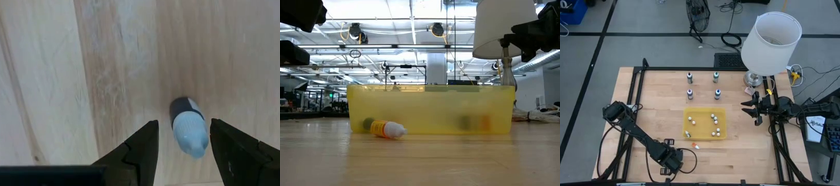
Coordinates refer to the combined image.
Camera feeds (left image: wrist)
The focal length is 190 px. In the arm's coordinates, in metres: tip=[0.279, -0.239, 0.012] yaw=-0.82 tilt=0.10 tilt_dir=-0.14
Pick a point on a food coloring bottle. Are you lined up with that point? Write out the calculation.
Food coloring bottle: pixel (188, 129)
Spot straight below the gripper: (182, 124)
Offset right in the image ≈ 0.000 m
Offset up in the image ≈ 0.006 m (measured in the arm's xy plane; from this camera angle, the point appears below the landing spot)
Image right, in the arm's axes = (cos(yaw), sin(yaw)) = (cos(-0.82), sin(-0.82)) = (0.682, -0.731)
Image up, in the arm's axes = (-sin(yaw), cos(yaw)) = (0.731, 0.682)
Move = offset right × image right + offset up × image up = 0.000 × (0.682, -0.731) + 0.006 × (0.731, 0.682) = (0.004, 0.004) m
New position = tip + move = (0.279, -0.239) + (0.004, 0.004) = (0.283, -0.235) m
Distance to move = √(0.004² + 0.004²) = 0.006 m
Lined up (within 0.02 m)? 0.006 < 0.02, so yes
